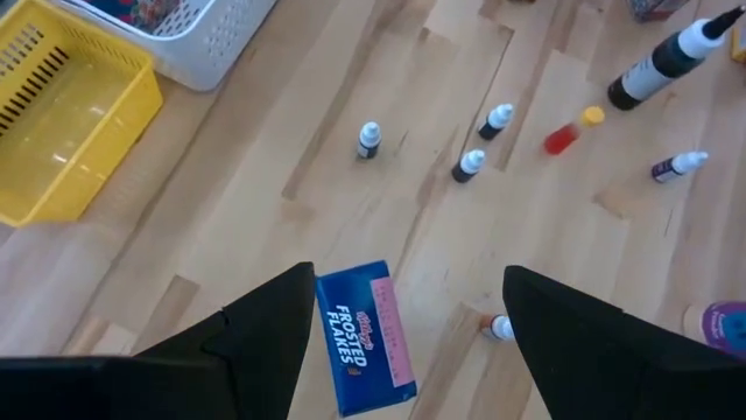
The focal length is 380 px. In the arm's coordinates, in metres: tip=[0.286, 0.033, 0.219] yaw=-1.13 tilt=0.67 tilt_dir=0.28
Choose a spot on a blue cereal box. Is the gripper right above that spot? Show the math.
Blue cereal box: pixel (364, 338)
Spot straight below the gripper: (374, 305)
Gap right in the picture ≈ -0.005 m
Gap up in the picture ≈ -0.016 m
Picture right, in the arm's axes = (cos(yaw), sin(yaw)) = (cos(-1.13), sin(-1.13)) = (0.427, -0.904)
Picture up, in the arm's axes = (-sin(yaw), cos(yaw)) = (0.904, 0.427)
Move = gap right × picture right + gap up × picture up = -0.005 × (0.427, -0.904) + (-0.016) × (0.904, 0.427) = (-0.017, -0.002) m
Target = tip + move = (0.286, 0.033) + (-0.017, -0.002) = (0.269, 0.031) m
Length of the move = √((-0.017)² + (-0.002)²) = 0.017 m
Lined up (within 0.02 m)? 0.017 < 0.02, so yes
